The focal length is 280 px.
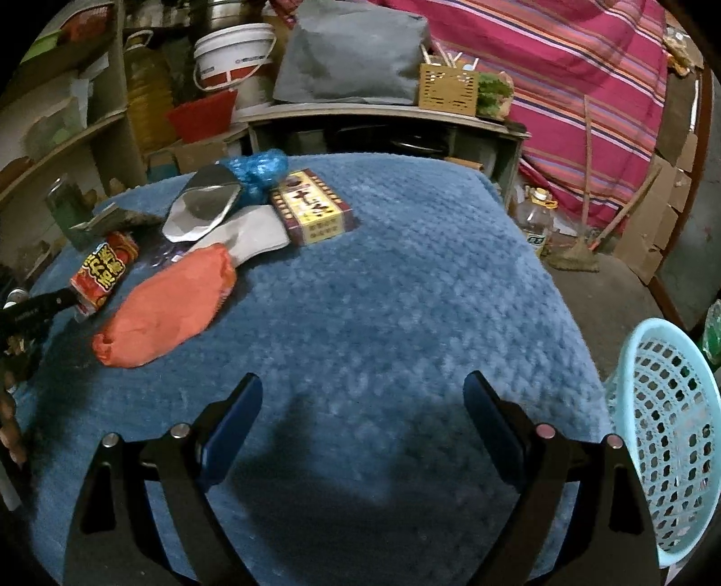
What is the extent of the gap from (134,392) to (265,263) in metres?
0.14

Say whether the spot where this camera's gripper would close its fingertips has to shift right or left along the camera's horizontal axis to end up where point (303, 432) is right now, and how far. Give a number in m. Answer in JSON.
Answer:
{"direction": "left", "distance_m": 0.030}

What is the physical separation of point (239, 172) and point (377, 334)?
0.23 meters

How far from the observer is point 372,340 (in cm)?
16.1

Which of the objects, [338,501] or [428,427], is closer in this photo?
[338,501]

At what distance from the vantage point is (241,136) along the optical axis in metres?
0.61

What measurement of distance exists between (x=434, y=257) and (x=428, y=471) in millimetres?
154

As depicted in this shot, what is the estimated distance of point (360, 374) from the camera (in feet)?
0.48

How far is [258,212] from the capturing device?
22.0 centimetres

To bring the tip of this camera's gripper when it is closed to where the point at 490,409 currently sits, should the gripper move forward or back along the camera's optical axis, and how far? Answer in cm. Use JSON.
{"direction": "back", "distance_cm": 4.5}

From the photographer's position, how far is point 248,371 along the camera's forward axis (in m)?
0.15

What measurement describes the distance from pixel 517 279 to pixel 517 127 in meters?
0.54

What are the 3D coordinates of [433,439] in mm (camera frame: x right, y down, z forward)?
(34, 69, 117)

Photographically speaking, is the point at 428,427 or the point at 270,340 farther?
the point at 270,340

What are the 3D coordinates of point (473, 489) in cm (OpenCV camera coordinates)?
(5.1, 8.8, 9.6)

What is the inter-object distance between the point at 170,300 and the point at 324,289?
0.12 metres

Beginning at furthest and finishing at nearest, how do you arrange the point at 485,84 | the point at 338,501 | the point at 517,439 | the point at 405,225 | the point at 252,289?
the point at 485,84, the point at 405,225, the point at 252,289, the point at 338,501, the point at 517,439

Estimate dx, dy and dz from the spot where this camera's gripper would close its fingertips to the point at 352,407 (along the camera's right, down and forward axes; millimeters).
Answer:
(-6, 20, 2)

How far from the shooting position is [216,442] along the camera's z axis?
6.8cm

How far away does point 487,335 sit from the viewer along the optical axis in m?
0.16

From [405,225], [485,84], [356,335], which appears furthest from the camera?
[485,84]

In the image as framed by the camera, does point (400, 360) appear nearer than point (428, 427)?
No

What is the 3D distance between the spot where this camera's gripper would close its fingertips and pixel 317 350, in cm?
3.9

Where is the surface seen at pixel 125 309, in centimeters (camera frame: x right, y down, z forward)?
(-17.8, 1.0, 15.3)

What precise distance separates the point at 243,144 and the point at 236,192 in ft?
1.96

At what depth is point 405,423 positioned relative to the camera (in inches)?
4.92

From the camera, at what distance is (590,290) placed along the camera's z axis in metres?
0.91
